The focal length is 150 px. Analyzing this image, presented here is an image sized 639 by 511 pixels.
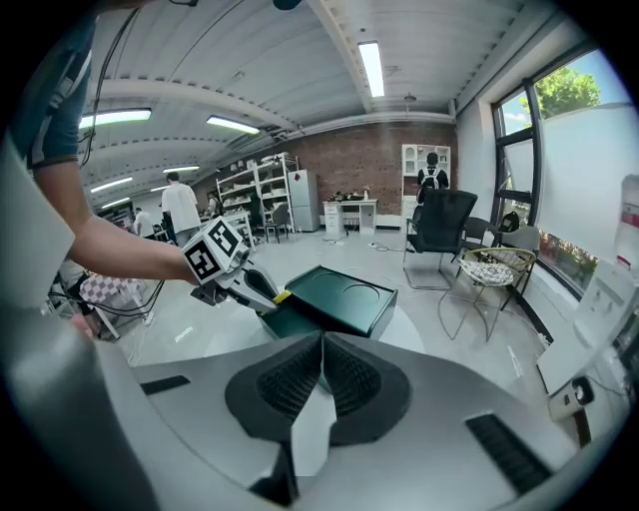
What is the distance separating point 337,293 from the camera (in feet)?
1.168

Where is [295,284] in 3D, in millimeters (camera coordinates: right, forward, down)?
(-74, 403, 76)

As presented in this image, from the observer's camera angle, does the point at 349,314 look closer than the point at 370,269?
Yes

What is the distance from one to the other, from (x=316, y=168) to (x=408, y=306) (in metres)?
4.171

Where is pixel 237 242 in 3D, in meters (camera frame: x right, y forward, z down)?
(-0.152, 0.249, -0.027)

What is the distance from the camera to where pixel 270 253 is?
3.041 metres

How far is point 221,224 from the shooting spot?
225 millimetres

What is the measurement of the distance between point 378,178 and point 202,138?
502.9 centimetres

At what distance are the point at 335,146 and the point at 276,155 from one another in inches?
64.49

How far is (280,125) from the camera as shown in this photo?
10.065ft

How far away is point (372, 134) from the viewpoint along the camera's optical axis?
306.9 centimetres

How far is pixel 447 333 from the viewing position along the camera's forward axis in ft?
3.102

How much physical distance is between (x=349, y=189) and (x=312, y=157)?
4.783 ft

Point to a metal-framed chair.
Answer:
(485, 275)

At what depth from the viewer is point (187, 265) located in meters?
0.209

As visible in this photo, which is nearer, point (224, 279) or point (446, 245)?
point (224, 279)

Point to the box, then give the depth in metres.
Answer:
(329, 299), 0.337 metres

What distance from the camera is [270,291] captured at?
29.3cm

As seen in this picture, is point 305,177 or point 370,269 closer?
point 370,269
